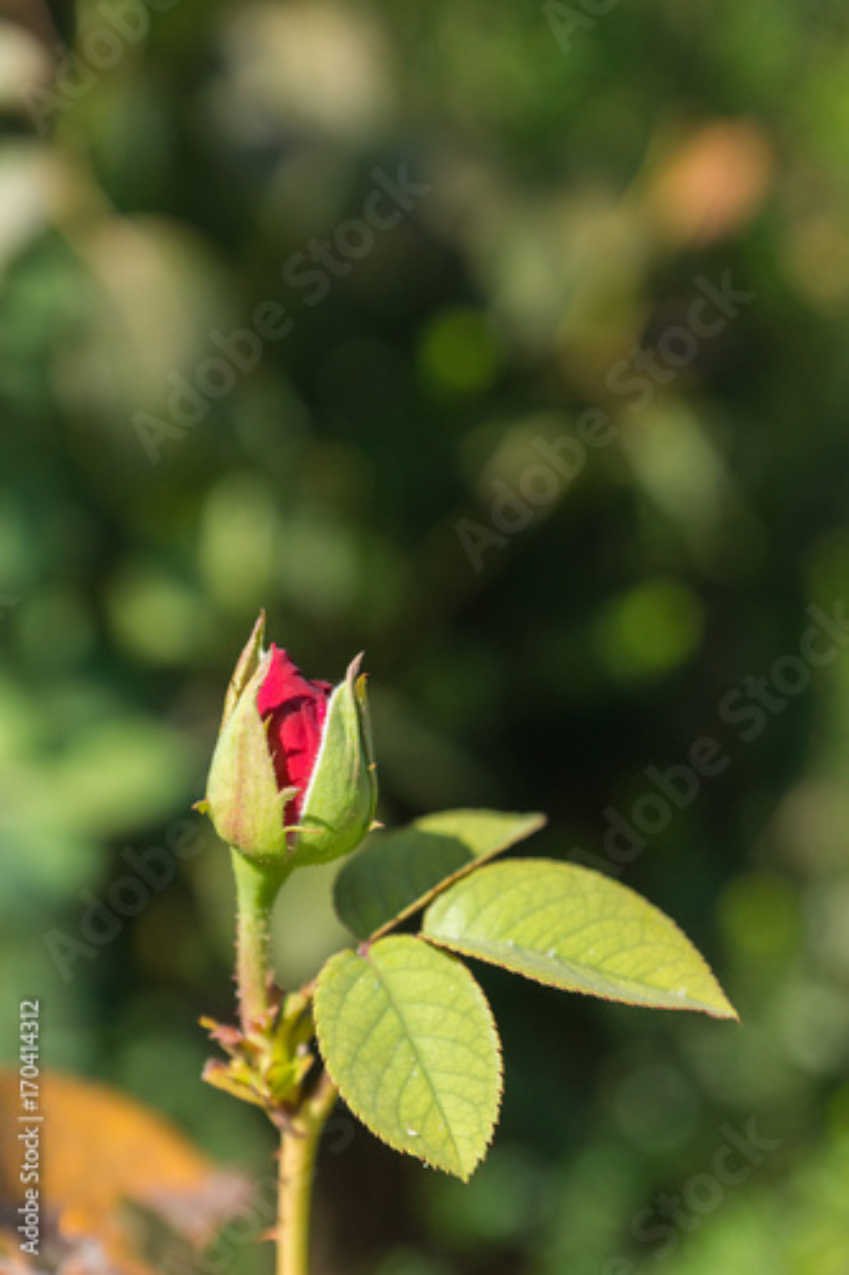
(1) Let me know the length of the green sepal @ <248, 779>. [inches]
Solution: 1.0 in
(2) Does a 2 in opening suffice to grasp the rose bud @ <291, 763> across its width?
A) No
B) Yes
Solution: B) Yes
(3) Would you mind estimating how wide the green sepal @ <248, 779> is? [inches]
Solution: 0.3 in
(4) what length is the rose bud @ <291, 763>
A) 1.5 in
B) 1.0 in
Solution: B) 1.0 in
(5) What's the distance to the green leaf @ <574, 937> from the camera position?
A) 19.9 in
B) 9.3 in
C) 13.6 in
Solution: B) 9.3 in
